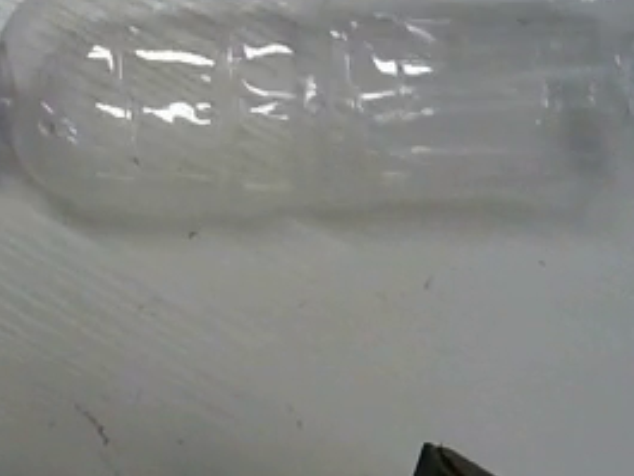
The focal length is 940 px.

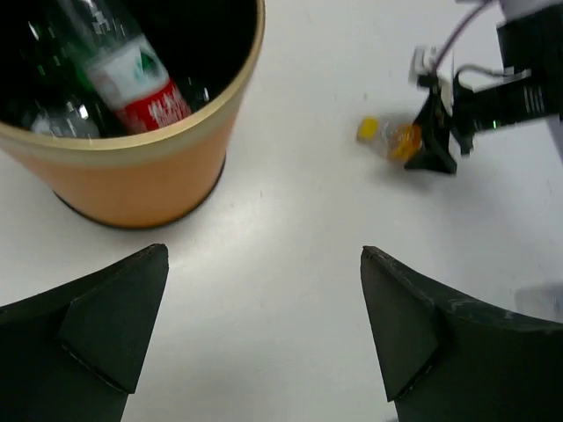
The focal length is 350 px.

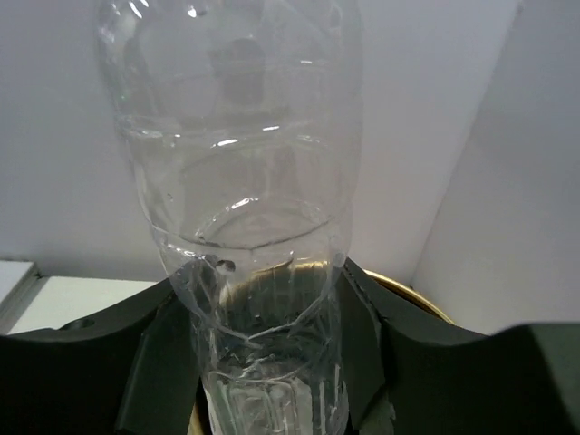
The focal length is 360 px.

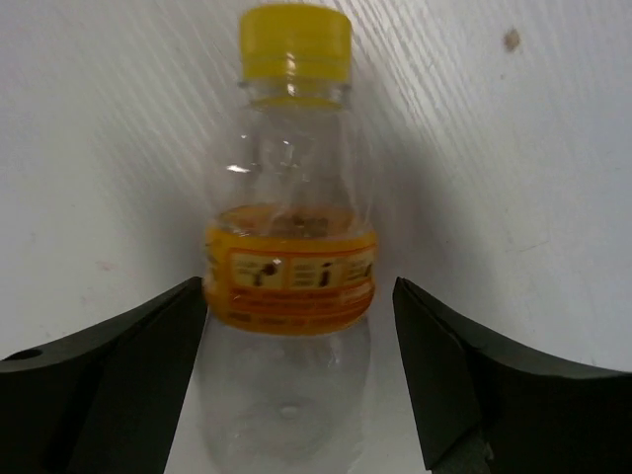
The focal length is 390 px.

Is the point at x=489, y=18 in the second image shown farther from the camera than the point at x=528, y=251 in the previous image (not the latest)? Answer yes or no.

Yes.

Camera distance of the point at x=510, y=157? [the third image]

About 0.489 m.

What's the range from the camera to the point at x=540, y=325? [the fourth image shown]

About 0.162 m.

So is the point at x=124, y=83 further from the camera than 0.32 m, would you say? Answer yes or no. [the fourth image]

No.

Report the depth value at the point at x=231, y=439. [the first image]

About 0.292 m.

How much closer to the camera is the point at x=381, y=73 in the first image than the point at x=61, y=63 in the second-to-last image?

0.181 m.

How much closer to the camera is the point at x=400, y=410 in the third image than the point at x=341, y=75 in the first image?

0.229 m.

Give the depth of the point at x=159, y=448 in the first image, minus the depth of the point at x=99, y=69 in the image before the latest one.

-0.193 m.

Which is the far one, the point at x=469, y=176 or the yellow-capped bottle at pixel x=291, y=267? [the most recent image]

The point at x=469, y=176.

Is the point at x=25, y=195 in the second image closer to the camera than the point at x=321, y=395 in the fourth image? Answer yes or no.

No.

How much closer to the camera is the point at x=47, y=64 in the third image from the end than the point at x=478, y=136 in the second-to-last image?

0.231 m.

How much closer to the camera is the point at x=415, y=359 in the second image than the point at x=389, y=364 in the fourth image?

0.087 m.

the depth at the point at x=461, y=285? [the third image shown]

About 0.584 m.

